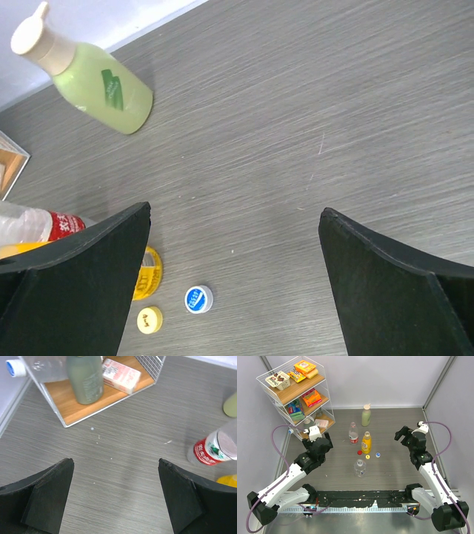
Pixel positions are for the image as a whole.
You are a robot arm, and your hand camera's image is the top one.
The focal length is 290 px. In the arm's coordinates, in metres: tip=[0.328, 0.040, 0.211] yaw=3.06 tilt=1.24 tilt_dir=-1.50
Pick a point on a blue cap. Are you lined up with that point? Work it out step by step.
Blue cap: pixel (198, 298)
Spot straight below the gripper: (305, 248)
Offset right in the picture ≈ -0.121 m
Offset up in the picture ≈ -0.053 m
Picture right, in the arm's axes = (cos(yaw), sin(yaw)) = (cos(3.06), sin(3.06)) = (-0.997, 0.082)
Picture up, in the arm's axes = (-sin(yaw), cos(yaw)) = (-0.082, -0.997)
Move = offset right × picture right + offset up × picture up = -0.121 × (-0.997, 0.082) + (-0.053) × (-0.082, -0.997) = (0.125, 0.043) m
New position = tip + move = (0.328, 0.040) + (0.125, 0.043) = (0.453, 0.083) m
Distance to move = √(0.125² + 0.043²) = 0.132 m
Lined up (within 0.02 m)? 0.132 ≥ 0.02, so no
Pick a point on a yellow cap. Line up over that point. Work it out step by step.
Yellow cap: pixel (149, 319)
Spot straight below the gripper: (305, 248)
Offset right in the picture ≈ -0.189 m
Offset up in the picture ≈ -0.080 m
Picture right, in the arm's axes = (cos(yaw), sin(yaw)) = (cos(3.06), sin(3.06)) = (-0.997, 0.082)
Picture up, in the arm's axes = (-sin(yaw), cos(yaw)) = (-0.082, -0.997)
Move = offset right × picture right + offset up × picture up = -0.189 × (-0.997, 0.082) + (-0.080) × (-0.082, -0.997) = (0.195, 0.064) m
New position = tip + move = (0.328, 0.040) + (0.195, 0.064) = (0.523, 0.104) m
Distance to move = √(0.195² + 0.064²) = 0.205 m
Lined up before moving (within 0.02 m)? 0.205 ≥ 0.02, so no
